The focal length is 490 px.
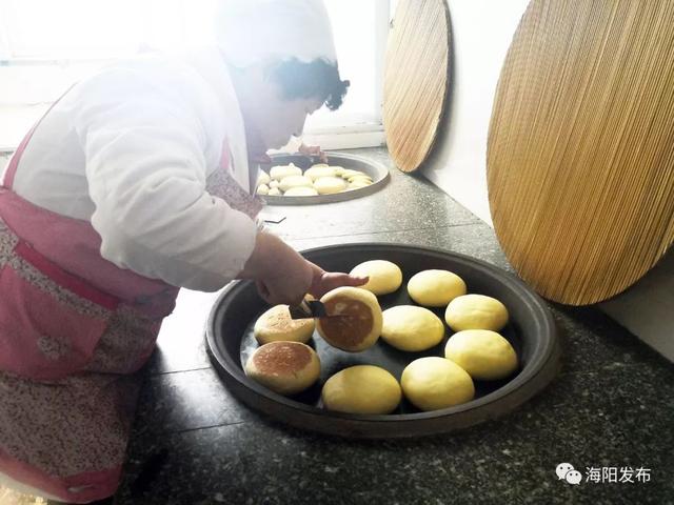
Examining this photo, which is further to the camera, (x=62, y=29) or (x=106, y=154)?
(x=62, y=29)

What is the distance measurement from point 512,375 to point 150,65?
0.67 m

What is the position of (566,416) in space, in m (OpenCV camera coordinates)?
(0.29, 0.21, 0.62)

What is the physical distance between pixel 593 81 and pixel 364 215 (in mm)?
714

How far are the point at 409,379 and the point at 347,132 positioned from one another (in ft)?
5.14

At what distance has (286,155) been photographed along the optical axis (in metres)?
2.03

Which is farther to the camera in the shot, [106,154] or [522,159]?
[522,159]

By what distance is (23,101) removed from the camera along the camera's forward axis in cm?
214

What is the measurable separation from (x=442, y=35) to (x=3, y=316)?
4.16 ft

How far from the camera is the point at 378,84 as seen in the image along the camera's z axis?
2.12 metres

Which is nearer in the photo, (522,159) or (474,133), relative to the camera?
(522,159)

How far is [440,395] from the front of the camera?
0.68m

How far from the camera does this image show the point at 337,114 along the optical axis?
2.18 meters

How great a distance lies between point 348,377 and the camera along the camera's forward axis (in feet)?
2.32

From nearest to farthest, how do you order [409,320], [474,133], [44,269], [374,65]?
[44,269] → [409,320] → [474,133] → [374,65]

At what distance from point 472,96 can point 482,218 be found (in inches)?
12.7

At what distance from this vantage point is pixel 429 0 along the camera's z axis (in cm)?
148

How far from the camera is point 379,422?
0.60m

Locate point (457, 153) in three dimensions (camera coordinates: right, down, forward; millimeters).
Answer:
(340, -281, 1394)

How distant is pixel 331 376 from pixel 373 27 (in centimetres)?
170

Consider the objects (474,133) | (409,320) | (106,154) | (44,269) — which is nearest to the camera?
(106,154)

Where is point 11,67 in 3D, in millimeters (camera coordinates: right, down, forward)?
(-1375, -780, 2084)

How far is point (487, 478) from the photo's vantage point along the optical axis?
0.54 m
